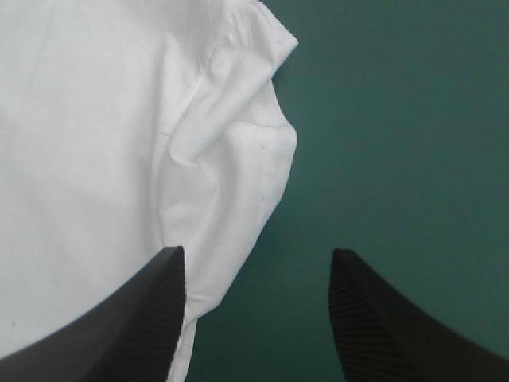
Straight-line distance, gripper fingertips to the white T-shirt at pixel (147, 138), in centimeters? 18.6 cm
